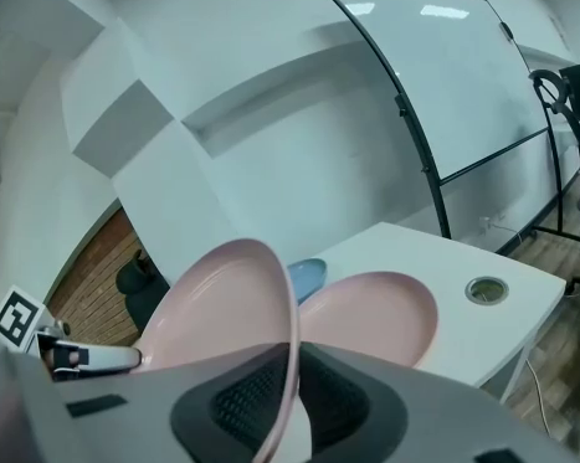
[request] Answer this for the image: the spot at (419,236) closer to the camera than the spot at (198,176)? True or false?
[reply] true
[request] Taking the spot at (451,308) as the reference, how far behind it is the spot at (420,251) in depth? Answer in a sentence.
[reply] Along the viewing axis, the spot at (420,251) lies beyond the spot at (451,308) by 174 millimetres.
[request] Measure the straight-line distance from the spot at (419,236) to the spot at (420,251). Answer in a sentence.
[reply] The distance of the spot at (419,236) from the spot at (420,251) is about 83 millimetres.
